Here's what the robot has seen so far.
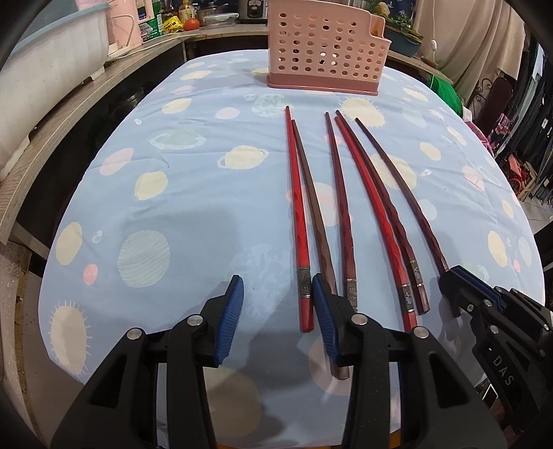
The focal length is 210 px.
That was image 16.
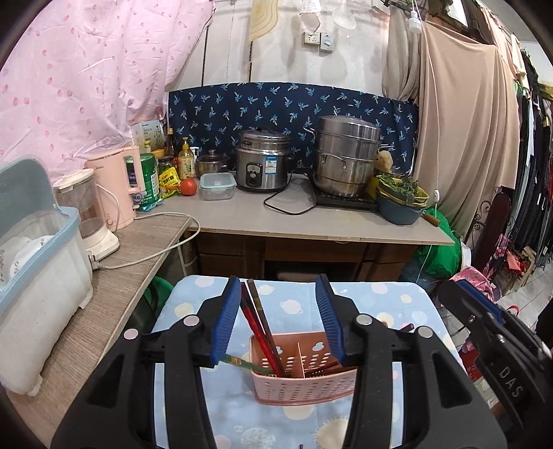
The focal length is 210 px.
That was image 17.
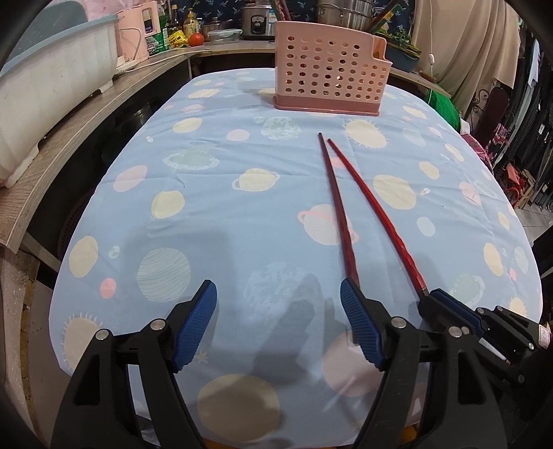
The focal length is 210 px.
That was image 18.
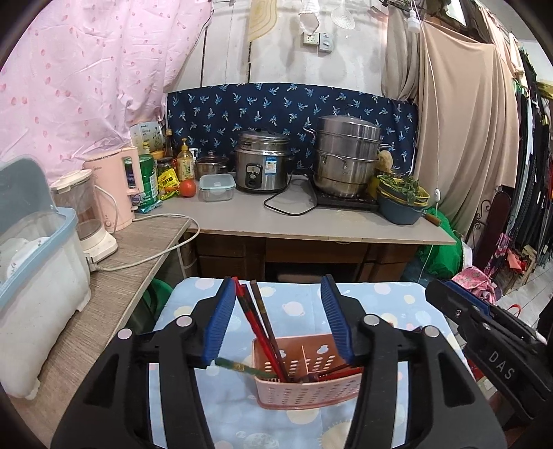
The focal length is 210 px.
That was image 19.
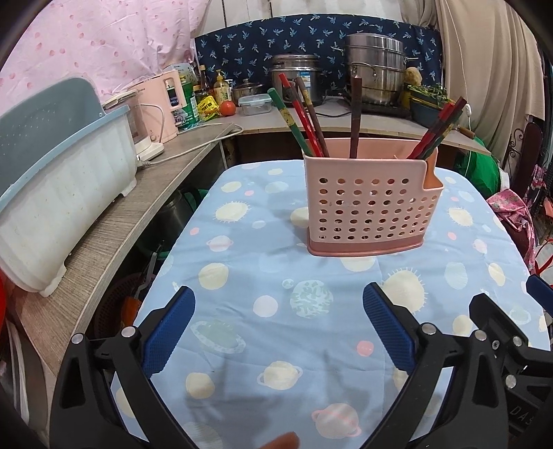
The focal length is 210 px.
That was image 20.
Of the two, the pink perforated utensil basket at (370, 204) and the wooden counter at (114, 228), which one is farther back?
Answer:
The wooden counter.
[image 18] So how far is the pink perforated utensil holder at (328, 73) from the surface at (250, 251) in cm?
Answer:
27.3 centimetres.
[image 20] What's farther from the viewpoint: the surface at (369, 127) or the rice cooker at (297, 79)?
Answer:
The surface at (369, 127).
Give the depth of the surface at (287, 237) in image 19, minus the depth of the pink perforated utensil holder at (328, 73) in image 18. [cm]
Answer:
41.0 centimetres.
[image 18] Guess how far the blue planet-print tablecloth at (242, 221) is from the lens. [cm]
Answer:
17.3 centimetres.
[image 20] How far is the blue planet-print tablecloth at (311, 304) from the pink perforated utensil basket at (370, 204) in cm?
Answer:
13.6 centimetres.
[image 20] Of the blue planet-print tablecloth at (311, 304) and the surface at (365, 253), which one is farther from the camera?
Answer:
The surface at (365, 253).
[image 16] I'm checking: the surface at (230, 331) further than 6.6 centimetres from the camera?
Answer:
Yes.
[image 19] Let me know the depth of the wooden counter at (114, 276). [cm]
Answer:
37.2 centimetres.
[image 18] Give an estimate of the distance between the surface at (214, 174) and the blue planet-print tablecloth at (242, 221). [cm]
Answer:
6.6 centimetres.
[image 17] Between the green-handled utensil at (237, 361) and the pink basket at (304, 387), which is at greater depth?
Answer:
The pink basket.
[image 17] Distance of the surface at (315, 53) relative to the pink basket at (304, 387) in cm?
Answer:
139.2 centimetres.
